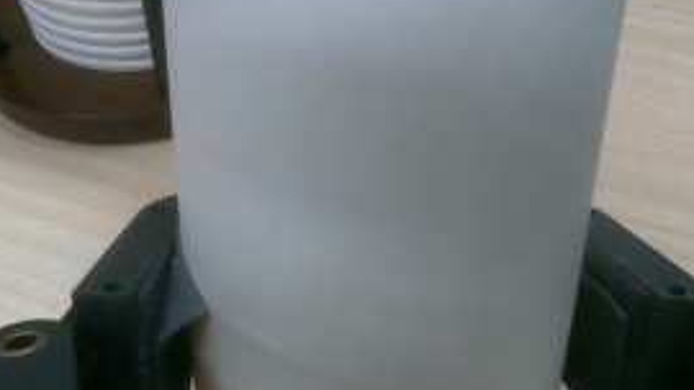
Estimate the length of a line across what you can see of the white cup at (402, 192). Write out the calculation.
Actual span: about 4.8 cm
Opposite edges: (181, 192), (592, 192)
Span in the image = 592 - 181 = 411 px
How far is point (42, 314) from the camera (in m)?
0.130
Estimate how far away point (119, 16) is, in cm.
15.8
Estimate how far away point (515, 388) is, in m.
0.065
